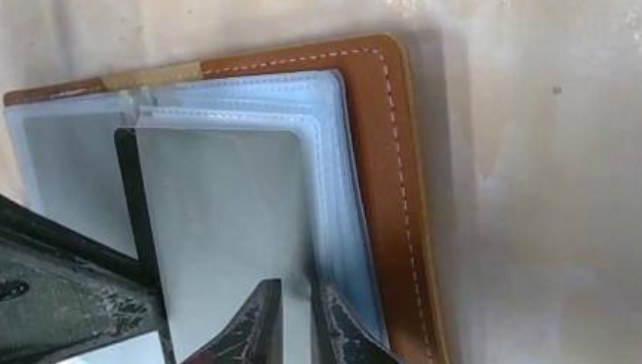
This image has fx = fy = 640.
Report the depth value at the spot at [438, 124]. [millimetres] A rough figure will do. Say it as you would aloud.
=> one hundred twenty-nine millimetres
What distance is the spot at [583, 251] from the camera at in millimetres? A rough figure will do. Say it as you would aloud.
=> one hundred eighteen millimetres
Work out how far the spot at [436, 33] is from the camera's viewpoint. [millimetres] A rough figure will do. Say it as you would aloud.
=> one hundred twenty-five millimetres
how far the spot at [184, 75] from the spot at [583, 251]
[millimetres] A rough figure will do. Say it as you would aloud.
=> one hundred two millimetres
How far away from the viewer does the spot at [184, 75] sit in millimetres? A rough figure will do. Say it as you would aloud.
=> one hundred sixty-two millimetres
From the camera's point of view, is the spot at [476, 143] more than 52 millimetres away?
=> yes
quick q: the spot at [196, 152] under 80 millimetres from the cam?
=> no
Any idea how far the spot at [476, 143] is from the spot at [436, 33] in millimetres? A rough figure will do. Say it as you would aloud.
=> twenty-three millimetres
